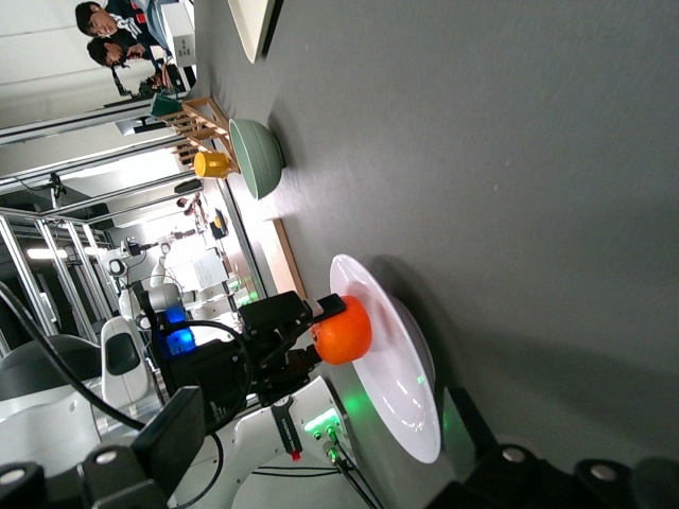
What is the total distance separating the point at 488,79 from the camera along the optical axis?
20.5cm

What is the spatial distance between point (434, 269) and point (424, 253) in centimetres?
1.5

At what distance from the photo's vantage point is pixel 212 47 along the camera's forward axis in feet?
2.917

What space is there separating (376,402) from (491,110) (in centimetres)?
38.4

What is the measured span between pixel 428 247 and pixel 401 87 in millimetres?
120

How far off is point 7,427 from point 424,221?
17.92 inches

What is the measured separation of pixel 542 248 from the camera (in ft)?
0.691

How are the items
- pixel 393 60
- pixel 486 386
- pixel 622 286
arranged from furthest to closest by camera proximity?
pixel 486 386 → pixel 393 60 → pixel 622 286

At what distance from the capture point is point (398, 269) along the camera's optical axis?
0.389m

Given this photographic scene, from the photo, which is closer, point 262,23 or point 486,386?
point 486,386

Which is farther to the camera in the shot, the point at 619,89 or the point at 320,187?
the point at 320,187

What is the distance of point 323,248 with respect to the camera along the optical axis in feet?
2.011

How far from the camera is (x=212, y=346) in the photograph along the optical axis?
14.93 inches

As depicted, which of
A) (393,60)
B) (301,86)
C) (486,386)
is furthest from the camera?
(301,86)

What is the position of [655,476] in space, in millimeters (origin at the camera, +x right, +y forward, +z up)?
(82, 107, -58)

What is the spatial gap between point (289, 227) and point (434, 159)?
53.2 centimetres

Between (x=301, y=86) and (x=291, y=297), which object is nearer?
(x=291, y=297)

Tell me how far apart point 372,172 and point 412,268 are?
0.303 ft

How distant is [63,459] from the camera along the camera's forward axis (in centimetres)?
40.9

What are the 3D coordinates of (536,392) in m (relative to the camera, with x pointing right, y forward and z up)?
(0.121, 0.256, -0.086)

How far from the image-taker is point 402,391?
1.430 feet

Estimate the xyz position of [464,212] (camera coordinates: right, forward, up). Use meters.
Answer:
(0.077, 0.262, 0.028)

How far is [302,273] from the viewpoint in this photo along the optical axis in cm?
80.8
